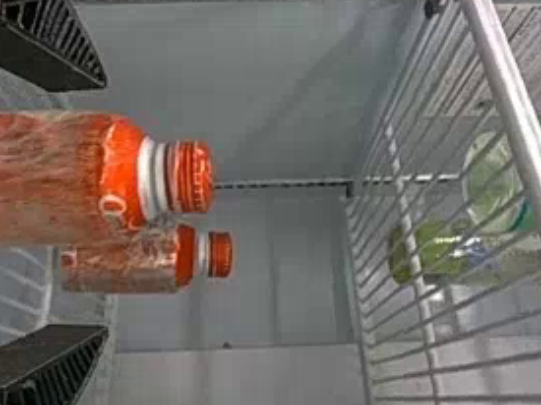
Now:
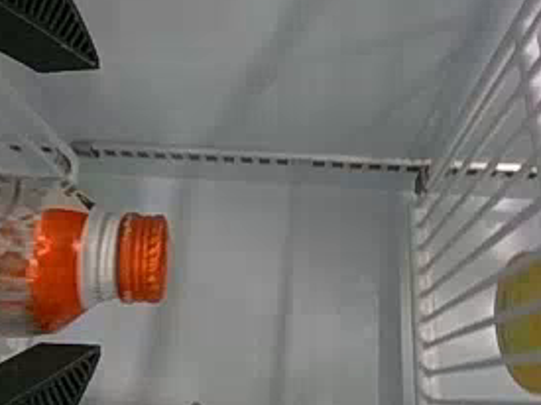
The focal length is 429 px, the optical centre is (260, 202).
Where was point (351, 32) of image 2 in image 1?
[305, 120]
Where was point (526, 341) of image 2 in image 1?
[397, 262]
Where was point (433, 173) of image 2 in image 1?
[355, 185]
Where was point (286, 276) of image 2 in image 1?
[272, 256]
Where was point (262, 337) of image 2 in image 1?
[262, 295]
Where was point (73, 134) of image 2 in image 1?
hidden
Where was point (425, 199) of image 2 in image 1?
[353, 200]
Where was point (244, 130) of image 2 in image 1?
[242, 168]
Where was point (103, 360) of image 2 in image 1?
[161, 323]
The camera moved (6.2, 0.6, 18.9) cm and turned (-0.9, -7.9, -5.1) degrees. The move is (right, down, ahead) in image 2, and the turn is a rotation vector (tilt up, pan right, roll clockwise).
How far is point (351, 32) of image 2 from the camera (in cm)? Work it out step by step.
Same point in image 1: (305, 120)
Lens distortion: small
Without the rotation = (305, 120) rotated by (0.9, 7.9, 5.1) degrees = (374, 118)
Disparity in y = 118 - 32 = 86 px
Pixels from centre = 118 - 202 = -84 px
Depth = (focal length * move down - pixels from centre * move ahead) / disparity = (429 * 0.6 - (-84) * 18.9) / 86 = (257.4 - (-1587.6)) / 86 = 1845 / 86 = 21.5 cm
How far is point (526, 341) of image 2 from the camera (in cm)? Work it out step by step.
Same point in image 1: (397, 262)
Lens distortion: small
Without the rotation = (397, 262) rotated by (0.9, 7.9, 5.1) degrees = (459, 274)
Disparity in x = 459 - 526 = -67 px
Pixels from centre = 459 - 260 = 199 px
Depth = (focal length * move right - pixels from centre * move ahead) / disparity = (429 * 6.2 - 199 * 18.9) / (-67) = (2659.8 - 3761.1) / (-67) = -1101.3 / (-67) = 16.4 cm
